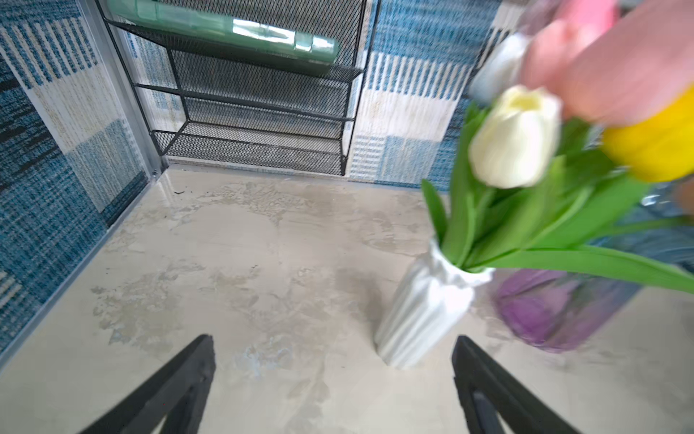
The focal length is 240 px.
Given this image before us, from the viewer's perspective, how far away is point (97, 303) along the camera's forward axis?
308 mm

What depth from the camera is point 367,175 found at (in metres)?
0.578

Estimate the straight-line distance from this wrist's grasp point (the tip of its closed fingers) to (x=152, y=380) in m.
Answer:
0.059

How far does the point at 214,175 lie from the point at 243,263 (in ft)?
0.794

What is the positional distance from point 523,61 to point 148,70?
1.739ft

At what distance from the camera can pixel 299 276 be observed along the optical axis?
374 millimetres

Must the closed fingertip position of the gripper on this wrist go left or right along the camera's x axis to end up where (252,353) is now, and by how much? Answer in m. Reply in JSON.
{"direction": "left", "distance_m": 0.100}

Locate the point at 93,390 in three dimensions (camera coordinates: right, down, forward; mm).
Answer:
(-247, 173, 247)

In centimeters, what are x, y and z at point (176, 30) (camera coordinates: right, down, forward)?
(-16.0, -16.9, 24.3)

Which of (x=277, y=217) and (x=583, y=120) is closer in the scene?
(x=583, y=120)

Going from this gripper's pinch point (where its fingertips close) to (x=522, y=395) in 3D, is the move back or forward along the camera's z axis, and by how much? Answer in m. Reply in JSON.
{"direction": "back", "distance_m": 0.024}

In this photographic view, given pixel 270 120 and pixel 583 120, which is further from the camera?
pixel 270 120

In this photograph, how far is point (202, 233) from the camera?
1.349ft

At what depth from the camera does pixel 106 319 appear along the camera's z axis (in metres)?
0.296

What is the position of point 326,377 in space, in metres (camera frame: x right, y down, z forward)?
(-0.011, 0.183, 0.283)

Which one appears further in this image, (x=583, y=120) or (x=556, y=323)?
(x=556, y=323)

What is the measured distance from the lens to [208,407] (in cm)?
25.0

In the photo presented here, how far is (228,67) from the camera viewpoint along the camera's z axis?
412 millimetres

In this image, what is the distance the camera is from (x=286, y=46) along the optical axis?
268 millimetres

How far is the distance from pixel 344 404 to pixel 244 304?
0.557ft

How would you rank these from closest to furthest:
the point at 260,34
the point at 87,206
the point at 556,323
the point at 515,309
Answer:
1. the point at 260,34
2. the point at 556,323
3. the point at 515,309
4. the point at 87,206

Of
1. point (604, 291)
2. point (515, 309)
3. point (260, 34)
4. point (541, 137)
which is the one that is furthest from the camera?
point (515, 309)

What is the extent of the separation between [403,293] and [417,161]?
0.393 metres

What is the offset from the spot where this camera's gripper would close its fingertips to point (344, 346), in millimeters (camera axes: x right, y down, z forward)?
(11, 112, 215)

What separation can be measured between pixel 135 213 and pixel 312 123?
1.153 feet

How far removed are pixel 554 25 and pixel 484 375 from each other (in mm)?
165

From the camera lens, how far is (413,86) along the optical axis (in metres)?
0.468
